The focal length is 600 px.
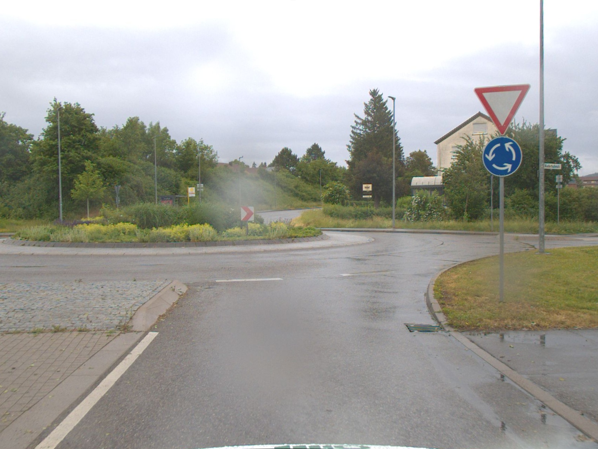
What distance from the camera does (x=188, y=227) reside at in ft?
72.1

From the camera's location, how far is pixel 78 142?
56.0 meters

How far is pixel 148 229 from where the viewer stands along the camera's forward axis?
78.9 feet

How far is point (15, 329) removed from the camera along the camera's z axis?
7732mm

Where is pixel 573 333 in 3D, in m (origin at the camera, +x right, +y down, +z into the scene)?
(3.62, 1.37, 8.02)

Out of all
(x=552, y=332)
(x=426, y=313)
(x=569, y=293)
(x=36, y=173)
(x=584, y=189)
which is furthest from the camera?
(x=36, y=173)

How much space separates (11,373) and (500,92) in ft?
25.3

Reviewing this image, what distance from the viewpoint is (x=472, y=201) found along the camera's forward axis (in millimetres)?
41921

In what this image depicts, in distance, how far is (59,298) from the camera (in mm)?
9407

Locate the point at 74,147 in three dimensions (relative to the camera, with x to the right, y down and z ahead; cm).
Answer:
(-2088, -682, 5592)

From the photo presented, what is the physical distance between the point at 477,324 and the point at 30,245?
1805 cm

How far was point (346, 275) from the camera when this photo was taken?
1356 centimetres

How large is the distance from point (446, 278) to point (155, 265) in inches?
292

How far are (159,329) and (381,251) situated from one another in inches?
483

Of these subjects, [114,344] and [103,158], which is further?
[103,158]

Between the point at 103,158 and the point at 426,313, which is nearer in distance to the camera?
the point at 426,313

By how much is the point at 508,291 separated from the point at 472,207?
1296 inches

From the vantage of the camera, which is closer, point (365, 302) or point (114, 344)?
point (114, 344)

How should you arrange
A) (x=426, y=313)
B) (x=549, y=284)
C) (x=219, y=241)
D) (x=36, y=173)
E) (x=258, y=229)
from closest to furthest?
(x=426, y=313) < (x=549, y=284) < (x=219, y=241) < (x=258, y=229) < (x=36, y=173)

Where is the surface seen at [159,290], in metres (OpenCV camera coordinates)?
(-2.40, 1.08, 10.37)

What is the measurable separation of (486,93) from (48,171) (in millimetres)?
52925

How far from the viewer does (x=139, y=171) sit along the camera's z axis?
6639 centimetres

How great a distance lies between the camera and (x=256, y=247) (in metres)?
19.9
